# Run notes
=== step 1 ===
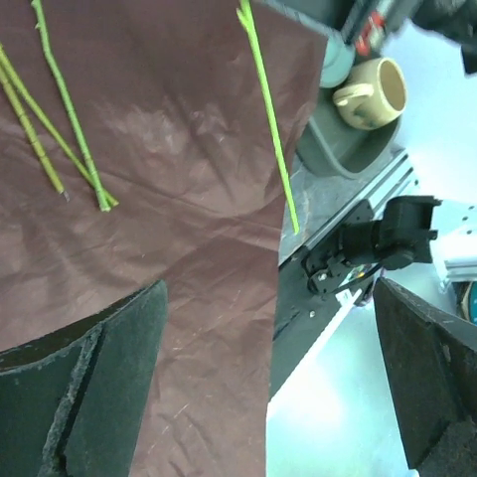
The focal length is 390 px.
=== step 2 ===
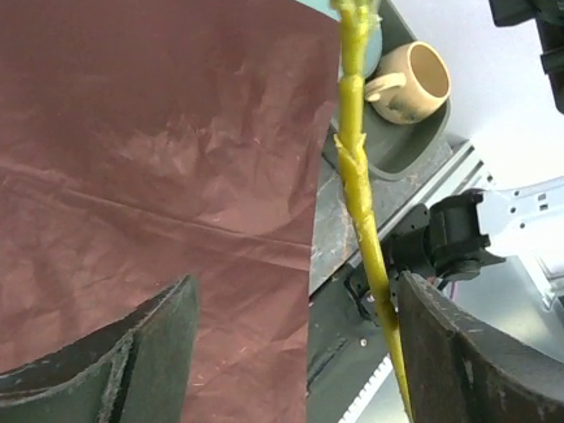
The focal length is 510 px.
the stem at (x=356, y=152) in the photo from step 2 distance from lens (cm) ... 12.1
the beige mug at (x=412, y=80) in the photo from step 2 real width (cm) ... 11.8
